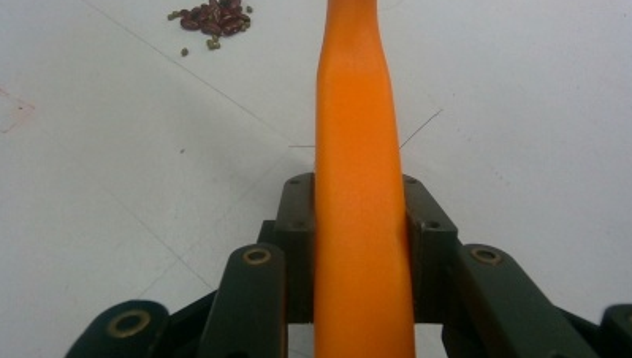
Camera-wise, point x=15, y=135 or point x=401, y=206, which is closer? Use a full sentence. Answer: When point x=15, y=135 and point x=401, y=206 are compared by distance to the camera, the closer is point x=401, y=206.
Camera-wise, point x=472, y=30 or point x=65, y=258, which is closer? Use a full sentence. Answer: When point x=472, y=30 and point x=65, y=258 are compared by distance to the camera, the closer is point x=65, y=258.
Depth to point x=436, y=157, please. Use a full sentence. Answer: The estimated depth of point x=436, y=157 from the camera is 0.21 metres.
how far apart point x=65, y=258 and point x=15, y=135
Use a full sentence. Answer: The segment joining point x=65, y=258 and point x=15, y=135 has a length of 0.10 metres.
